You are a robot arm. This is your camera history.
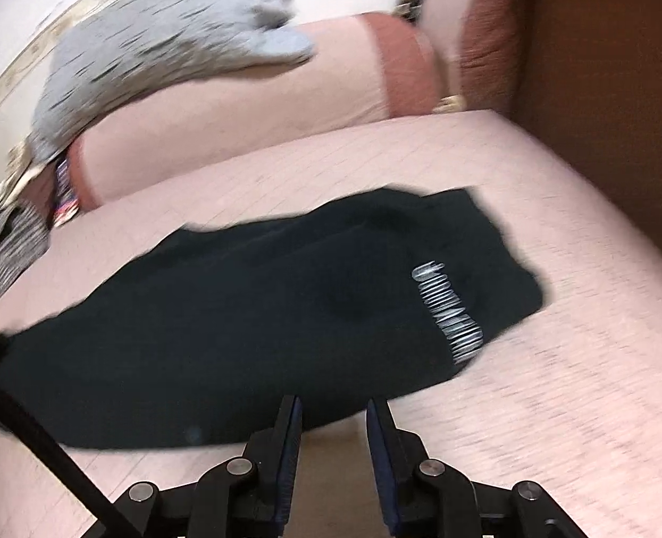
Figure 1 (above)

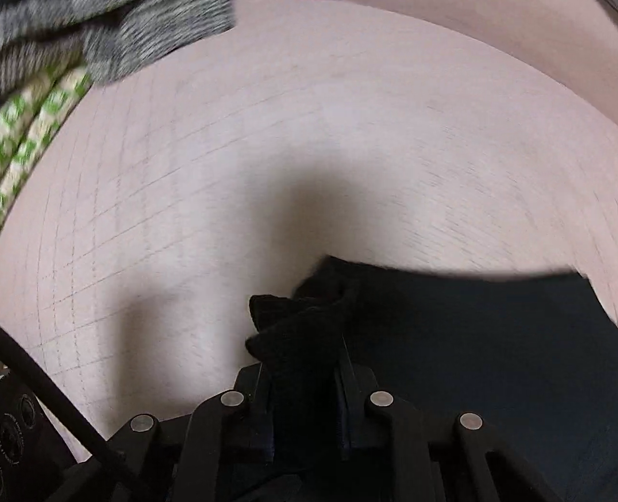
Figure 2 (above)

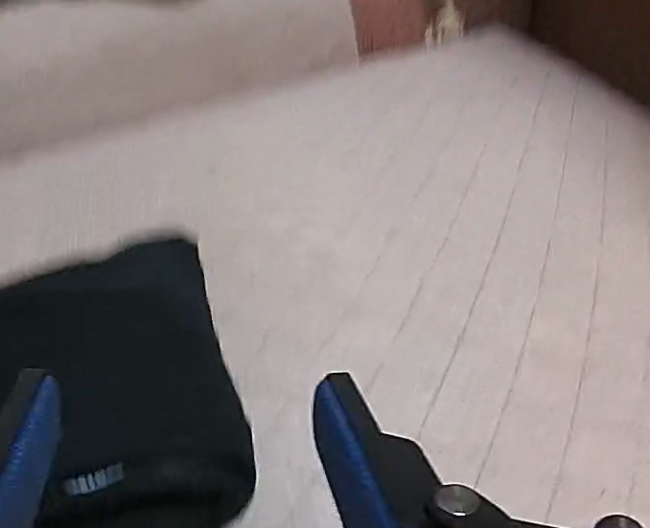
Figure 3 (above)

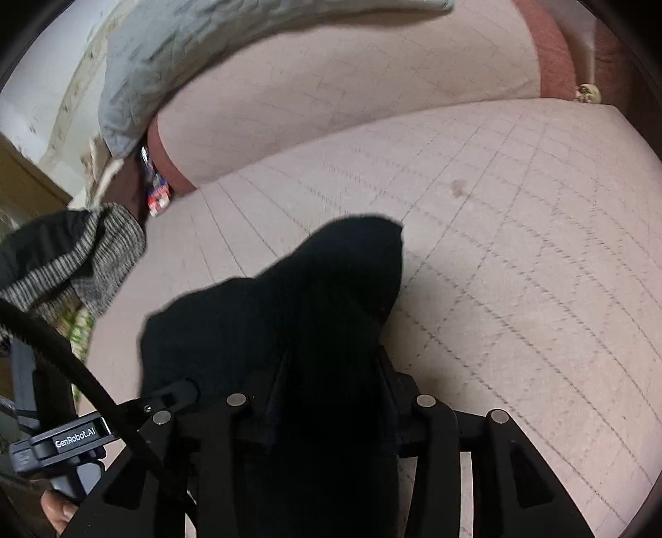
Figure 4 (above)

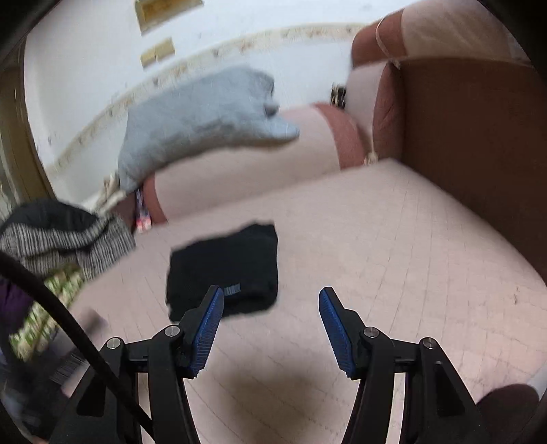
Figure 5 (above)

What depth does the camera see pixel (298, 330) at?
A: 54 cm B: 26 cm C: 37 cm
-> B
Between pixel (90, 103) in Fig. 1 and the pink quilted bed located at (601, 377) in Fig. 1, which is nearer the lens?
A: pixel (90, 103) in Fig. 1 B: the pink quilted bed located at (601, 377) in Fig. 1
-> B
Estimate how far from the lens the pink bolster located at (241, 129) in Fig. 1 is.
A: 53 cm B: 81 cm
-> A
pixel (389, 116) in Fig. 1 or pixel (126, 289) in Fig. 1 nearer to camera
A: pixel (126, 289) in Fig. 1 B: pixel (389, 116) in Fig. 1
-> A
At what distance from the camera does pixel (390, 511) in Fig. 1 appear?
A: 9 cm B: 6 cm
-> B
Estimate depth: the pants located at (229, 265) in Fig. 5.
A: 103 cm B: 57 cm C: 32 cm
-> C
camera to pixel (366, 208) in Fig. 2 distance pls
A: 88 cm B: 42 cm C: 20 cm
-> C
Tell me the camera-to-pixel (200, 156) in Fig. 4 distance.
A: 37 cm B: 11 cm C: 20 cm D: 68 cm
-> A
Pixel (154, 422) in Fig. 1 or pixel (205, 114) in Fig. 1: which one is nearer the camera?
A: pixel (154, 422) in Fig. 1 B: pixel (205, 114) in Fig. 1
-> A
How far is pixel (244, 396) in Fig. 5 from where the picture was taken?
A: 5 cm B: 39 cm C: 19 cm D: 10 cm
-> C
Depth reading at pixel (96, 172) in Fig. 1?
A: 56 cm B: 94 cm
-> A
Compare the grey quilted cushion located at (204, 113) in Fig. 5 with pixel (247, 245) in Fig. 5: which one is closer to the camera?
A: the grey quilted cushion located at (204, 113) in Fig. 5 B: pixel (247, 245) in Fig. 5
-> B
